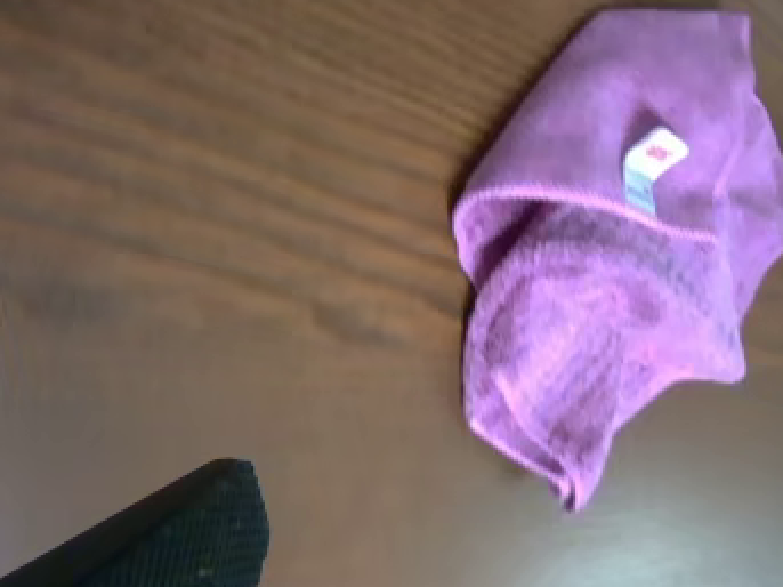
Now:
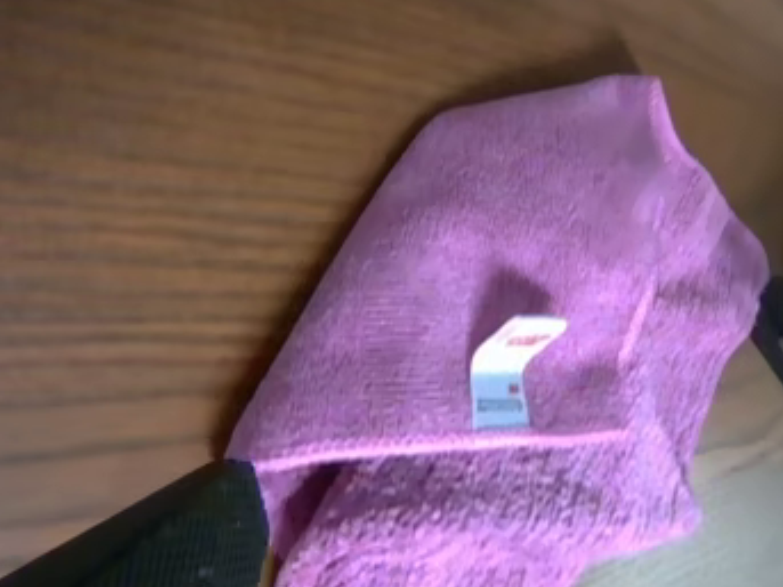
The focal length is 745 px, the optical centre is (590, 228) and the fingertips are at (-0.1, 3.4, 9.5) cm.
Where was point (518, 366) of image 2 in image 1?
[652, 176]
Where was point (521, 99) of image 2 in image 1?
[657, 11]
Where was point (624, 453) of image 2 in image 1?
[709, 265]
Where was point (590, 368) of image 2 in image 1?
[693, 196]
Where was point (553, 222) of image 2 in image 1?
[681, 85]
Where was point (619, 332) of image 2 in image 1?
[714, 175]
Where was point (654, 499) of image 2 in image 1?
[722, 318]
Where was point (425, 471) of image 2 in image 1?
[591, 225]
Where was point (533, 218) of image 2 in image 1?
[668, 79]
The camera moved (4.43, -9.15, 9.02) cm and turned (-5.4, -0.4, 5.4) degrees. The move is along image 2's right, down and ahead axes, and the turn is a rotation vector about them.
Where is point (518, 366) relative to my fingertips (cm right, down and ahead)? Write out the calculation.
Same point in image 1: (652, 176)
Lens distortion: small
Corrected for the turn = (652, 176) rotated by (5.4, 0.4, -5.4) degrees = (649, 99)
Shift in y = 99 - 366 = -267 px
Pixels from centre = 99 - 228 = -129 px
Depth = (focal length * move down - pixels from centre * move ahead) / shift = (745 * (-9.15) - (-129) * 9.02) / (-267) = (-6816.75 - (-1163.58)) / (-267) = -5653.17 / (-267) = 21.2 cm
Right of the camera = (x - centre x) * depth / focal length = (518 - 590) * 21.2 / 745 = -2.0 cm
Down from the camera = (y - centre y) * depth / focal length = (366 - 228) * 21.2 / 745 = 3.9 cm
Offset = (right, down, depth) - fingertips = (-2.0, 3.9, 21.2) - (-0.1, 3.4, 9.5) = (-1.9, 0.5, 11.7) cm
Would closing now pinch that exact spot? no
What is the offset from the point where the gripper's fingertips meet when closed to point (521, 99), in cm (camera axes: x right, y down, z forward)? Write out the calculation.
Same point in image 1: (657, 11)
Lens distortion: small
Corrected for the turn = (657, 11) rotated by (5.4, 0.4, -5.4) degrees = (640, -73)
Shift in y = -73 - 99 = -172 px
Pixels from centre = -73 - 228 = -301 px
Depth = (focal length * move down - pixels from centre * move ahead) / shift = (745 * (-9.15) - (-301) * 9.02) / (-172) = (-6816.75 - (-2715.02)) / (-172) = -4101.73 / (-172) = 23.8 cm
Right of the camera = (x - centre x) * depth / focal length = (521 - 590) * 23.8 / 745 = -2.2 cm
Down from the camera = (y - centre y) * depth / focal length = (99 - 228) * 23.8 / 745 = -4.1 cm
Offset = (right, down, depth) - fingertips = (-2.2, -4.1, 23.8) - (-0.1, 3.4, 9.5) = (-2.1, -7.5, 14.3) cm
Would closing now pinch that exact spot? no
